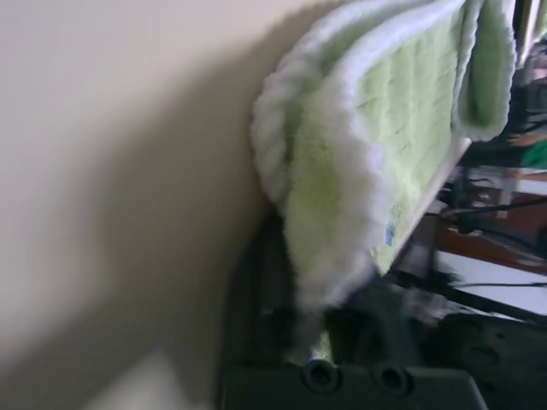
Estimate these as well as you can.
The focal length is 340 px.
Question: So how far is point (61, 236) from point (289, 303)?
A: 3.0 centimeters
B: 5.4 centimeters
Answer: B

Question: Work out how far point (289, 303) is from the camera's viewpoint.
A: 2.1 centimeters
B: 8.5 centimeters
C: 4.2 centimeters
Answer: B

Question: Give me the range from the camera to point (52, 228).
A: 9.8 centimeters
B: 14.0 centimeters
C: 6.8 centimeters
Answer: C

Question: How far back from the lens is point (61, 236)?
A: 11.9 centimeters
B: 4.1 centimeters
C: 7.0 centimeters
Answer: C

